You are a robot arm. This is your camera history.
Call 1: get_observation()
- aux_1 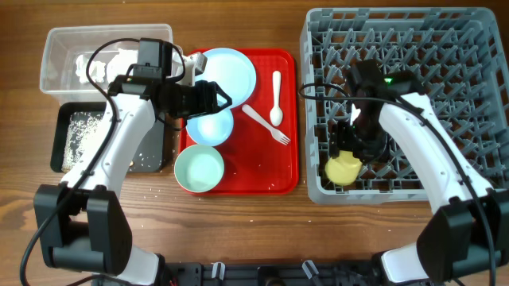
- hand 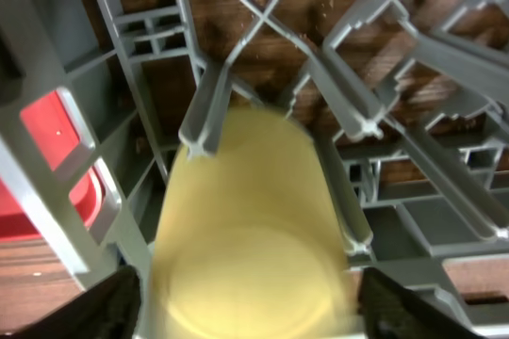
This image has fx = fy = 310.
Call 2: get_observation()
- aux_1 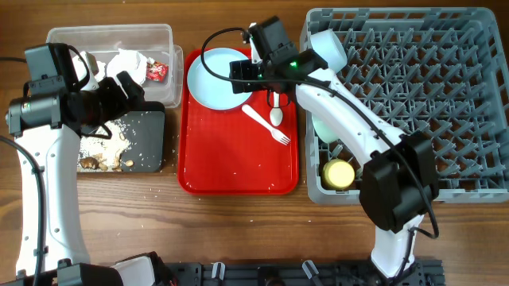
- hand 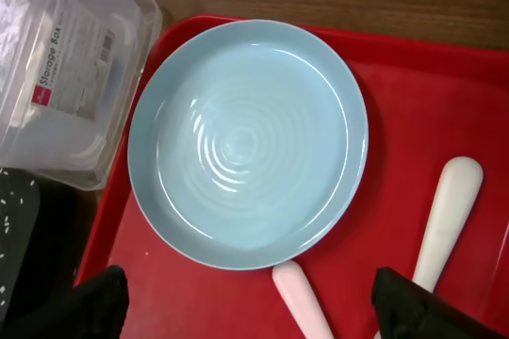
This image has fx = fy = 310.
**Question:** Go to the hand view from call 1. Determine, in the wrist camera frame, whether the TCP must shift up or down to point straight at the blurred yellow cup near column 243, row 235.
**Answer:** Up.

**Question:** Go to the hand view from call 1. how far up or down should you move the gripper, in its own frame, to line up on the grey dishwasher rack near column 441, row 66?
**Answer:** Up 0.057 meters.

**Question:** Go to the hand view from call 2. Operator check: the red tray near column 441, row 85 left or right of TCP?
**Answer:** Right.

